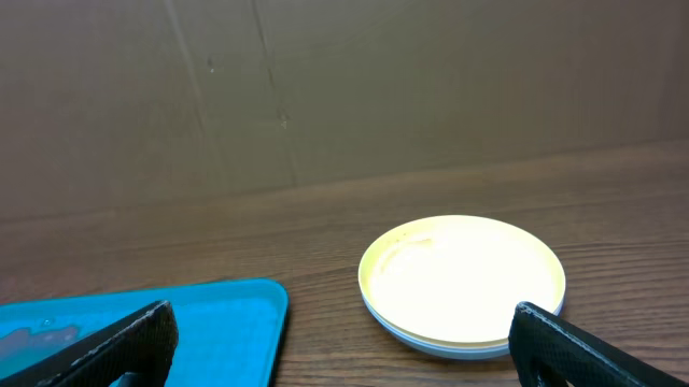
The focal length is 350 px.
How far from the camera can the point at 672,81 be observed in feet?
1.690

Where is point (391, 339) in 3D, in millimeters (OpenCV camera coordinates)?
(44, 130, 309)

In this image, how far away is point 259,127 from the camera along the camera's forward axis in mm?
622

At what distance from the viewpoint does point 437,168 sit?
2.025 ft

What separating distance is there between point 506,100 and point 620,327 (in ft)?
1.244

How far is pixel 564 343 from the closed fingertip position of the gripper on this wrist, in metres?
0.052

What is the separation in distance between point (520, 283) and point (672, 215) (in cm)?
22.0

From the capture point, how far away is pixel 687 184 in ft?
1.431

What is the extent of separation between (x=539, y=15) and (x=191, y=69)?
55.1 centimetres

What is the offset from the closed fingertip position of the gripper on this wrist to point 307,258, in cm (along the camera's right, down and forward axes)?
(-4.3, 4.9, 34.7)

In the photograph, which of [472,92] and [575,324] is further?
[472,92]

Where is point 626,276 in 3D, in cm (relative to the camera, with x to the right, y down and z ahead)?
(26.6, 7.9, 32.3)

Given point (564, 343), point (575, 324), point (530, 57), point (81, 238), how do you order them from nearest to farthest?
point (564, 343) < point (575, 324) < point (530, 57) < point (81, 238)

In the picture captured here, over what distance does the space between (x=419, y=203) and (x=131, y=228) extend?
0.501 metres

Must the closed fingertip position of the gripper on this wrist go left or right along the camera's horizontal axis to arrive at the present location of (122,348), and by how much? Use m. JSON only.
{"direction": "left", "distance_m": 0.046}

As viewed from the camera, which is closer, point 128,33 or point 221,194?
point 128,33

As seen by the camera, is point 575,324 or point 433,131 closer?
point 575,324

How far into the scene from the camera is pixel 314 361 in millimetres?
302

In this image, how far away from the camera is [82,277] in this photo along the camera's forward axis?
495 mm

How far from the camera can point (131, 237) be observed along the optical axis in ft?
1.922

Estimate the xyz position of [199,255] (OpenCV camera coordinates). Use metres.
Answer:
(-0.202, 0.090, 0.496)

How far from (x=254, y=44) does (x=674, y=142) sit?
68.2 centimetres

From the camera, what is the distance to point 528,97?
0.549 metres

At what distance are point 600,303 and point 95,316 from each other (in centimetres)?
52.7

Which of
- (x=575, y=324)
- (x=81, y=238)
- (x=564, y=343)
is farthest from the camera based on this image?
(x=81, y=238)

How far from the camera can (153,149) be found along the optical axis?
0.664 metres

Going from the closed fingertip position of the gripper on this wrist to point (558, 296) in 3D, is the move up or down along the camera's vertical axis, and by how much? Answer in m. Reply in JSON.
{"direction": "down", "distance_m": 0.050}
